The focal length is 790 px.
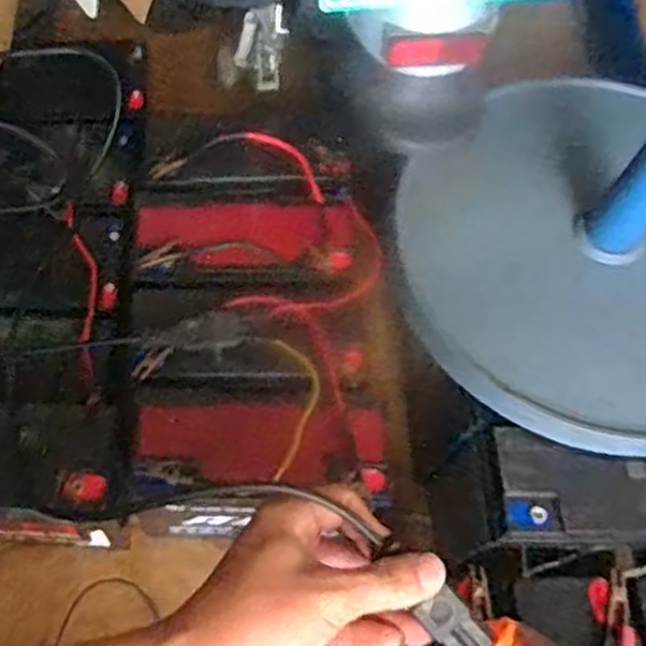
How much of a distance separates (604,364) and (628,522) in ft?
0.34

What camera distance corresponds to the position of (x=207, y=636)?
35.5 cm

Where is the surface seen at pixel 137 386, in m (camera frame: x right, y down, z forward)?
(-0.135, 0.044, 0.556)

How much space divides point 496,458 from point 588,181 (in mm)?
217

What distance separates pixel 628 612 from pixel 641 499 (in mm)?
72

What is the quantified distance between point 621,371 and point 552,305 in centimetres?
6.2

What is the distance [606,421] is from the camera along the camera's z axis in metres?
0.57

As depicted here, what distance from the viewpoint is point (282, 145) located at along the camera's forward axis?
2.143 ft

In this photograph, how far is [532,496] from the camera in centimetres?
56.2

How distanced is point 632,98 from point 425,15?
0.634ft

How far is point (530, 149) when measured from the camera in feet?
2.06

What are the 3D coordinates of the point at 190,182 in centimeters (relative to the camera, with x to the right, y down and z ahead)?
(-11.4, -12.0, 64.6)

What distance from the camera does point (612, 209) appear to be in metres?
0.54

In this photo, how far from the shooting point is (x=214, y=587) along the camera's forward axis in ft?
1.24

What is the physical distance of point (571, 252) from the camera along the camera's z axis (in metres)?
0.61

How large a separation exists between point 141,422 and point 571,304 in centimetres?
31.5

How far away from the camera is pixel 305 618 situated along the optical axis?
14.68 inches

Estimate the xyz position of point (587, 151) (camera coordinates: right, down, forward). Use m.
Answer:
(0.191, -0.131, 0.623)
